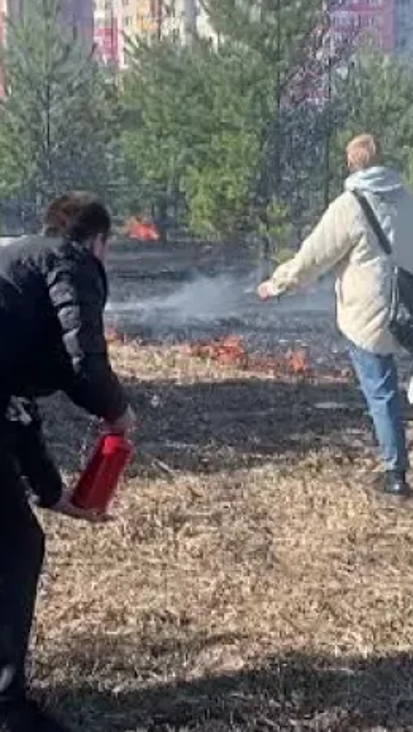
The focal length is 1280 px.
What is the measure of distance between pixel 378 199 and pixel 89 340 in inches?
115

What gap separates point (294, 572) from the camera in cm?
453

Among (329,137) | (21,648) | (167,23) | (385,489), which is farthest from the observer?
(167,23)

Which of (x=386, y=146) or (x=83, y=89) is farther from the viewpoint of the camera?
(x=83, y=89)

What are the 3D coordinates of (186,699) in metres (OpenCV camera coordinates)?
(-0.05, 0.88, 3.43)

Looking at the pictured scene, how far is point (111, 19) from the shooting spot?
1940 inches

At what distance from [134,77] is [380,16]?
104ft

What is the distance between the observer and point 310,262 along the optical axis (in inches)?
224

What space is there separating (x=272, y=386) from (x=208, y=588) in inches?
175

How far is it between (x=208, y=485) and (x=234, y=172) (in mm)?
11161

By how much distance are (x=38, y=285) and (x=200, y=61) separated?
17.0 m

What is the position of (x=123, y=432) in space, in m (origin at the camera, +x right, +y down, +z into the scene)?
(-0.21, 0.17, 3.27)

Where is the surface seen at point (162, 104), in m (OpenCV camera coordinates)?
(-0.73, -4.37, 21.25)

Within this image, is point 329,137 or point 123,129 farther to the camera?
point 123,129

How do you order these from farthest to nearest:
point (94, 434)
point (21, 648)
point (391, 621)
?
1. point (94, 434)
2. point (391, 621)
3. point (21, 648)

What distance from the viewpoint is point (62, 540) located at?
4.97m

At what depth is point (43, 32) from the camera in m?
21.1

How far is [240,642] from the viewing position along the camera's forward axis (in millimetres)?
3841

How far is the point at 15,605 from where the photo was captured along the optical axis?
3.13m

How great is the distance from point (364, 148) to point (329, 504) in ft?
5.35

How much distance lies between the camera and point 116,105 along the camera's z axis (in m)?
23.9

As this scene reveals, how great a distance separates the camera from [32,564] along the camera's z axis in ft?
10.3

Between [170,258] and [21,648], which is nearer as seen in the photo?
[21,648]
